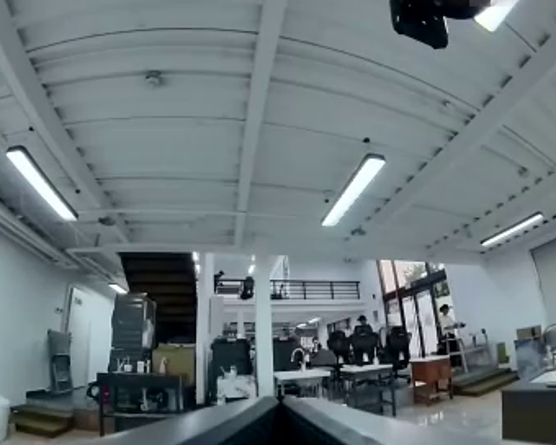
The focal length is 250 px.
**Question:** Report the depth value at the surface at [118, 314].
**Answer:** approximately 2.95 m

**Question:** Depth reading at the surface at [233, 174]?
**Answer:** approximately 2.53 m

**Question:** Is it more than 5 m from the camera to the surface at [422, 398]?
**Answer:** no

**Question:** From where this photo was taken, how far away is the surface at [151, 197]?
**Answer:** approximately 2.71 m

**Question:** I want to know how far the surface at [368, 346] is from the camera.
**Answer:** approximately 3.63 m

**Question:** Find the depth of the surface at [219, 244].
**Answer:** approximately 3.60 m

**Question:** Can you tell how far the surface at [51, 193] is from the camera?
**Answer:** approximately 1.89 m

